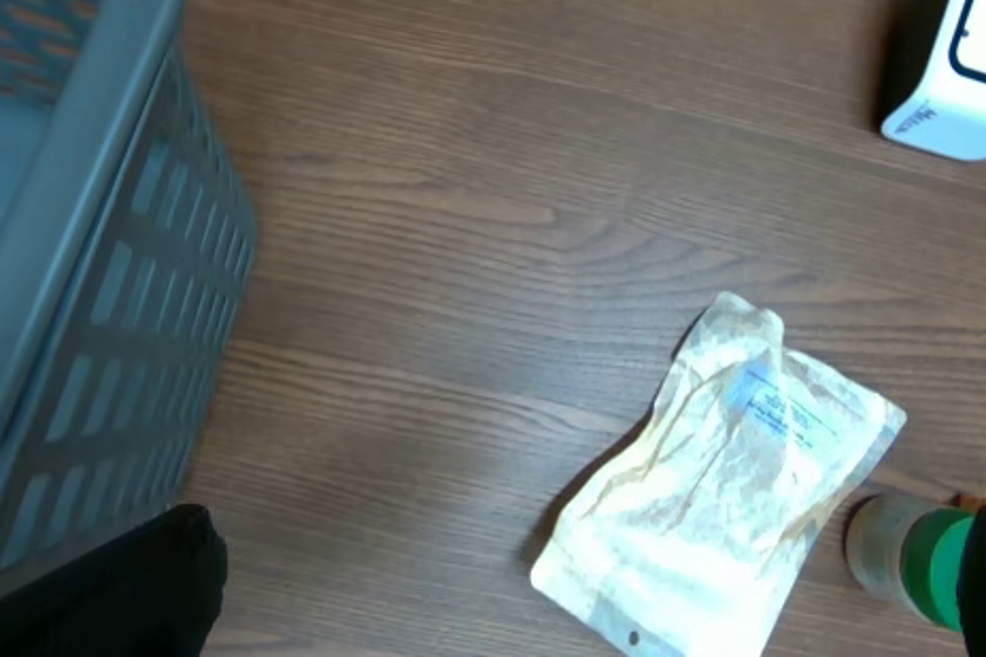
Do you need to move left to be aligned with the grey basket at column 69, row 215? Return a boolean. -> true
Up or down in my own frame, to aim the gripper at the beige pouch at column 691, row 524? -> down
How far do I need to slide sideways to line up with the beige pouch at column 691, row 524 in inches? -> right by 3.1in
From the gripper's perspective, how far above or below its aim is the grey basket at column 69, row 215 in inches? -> up by 0.8in
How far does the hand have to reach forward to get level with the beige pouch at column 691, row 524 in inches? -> approx. 9.6in
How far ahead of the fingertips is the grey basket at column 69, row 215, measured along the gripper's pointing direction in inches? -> approx. 3.1in
